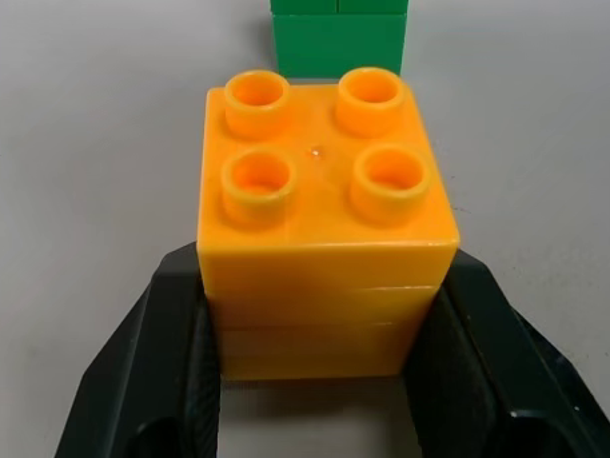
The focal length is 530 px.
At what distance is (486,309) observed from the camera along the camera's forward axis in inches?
2.93

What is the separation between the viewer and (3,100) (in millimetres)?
136

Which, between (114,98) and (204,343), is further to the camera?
(114,98)

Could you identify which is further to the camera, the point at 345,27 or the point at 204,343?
the point at 345,27

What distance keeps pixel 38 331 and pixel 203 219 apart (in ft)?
0.162

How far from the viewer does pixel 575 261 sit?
0.102 meters

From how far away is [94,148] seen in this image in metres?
0.124

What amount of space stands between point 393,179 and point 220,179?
0.024m

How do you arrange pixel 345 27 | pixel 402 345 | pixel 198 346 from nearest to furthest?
1. pixel 198 346
2. pixel 402 345
3. pixel 345 27

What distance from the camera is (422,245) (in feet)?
0.224

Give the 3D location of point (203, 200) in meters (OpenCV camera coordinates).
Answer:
(-0.014, -0.004, 0.071)

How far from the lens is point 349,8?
12.0 cm

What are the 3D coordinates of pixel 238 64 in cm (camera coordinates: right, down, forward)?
(-1.8, -4.4, 13.9)

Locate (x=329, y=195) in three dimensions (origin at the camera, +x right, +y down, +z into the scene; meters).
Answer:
(0.003, -0.005, 0.072)

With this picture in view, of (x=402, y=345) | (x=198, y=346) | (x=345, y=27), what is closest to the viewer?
(x=198, y=346)

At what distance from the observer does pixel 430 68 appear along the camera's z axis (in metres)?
0.132

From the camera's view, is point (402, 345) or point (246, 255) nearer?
point (246, 255)

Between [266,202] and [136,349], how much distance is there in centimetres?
2.4

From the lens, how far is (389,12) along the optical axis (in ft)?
0.396

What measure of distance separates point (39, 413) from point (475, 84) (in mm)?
116

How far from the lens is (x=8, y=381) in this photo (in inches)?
3.54
